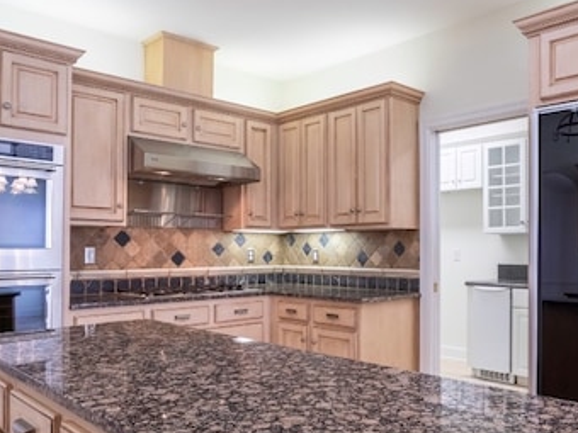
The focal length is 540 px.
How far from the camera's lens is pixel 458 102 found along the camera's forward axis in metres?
3.74

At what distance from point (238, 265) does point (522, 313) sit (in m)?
2.57

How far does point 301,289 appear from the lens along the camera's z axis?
14.5ft

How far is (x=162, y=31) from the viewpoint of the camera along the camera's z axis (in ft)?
13.8

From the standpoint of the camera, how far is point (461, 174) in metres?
5.61

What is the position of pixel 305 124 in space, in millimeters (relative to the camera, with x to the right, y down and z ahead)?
(152, -754, 4497)

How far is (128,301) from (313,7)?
232 cm

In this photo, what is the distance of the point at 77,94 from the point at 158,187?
3.16 feet

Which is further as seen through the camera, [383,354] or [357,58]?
[357,58]

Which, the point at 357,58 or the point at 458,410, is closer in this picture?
the point at 458,410

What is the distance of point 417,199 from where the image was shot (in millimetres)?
3951

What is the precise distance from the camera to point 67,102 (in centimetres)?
341

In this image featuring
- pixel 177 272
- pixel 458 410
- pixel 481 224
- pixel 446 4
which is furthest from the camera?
pixel 481 224

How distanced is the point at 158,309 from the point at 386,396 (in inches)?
111

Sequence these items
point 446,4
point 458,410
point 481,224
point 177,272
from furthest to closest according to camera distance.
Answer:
point 481,224, point 177,272, point 446,4, point 458,410

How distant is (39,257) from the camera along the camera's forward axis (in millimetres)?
3211

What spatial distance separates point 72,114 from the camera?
3691mm

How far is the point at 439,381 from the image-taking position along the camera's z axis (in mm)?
1239

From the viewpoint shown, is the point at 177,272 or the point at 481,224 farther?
the point at 481,224

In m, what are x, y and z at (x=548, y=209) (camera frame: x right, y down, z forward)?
(1.29, -0.03, 2.53)

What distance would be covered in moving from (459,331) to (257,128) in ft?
10.2

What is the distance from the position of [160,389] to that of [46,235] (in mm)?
2346

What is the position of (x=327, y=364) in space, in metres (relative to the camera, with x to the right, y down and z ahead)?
(0.11, 0.40, 1.43)
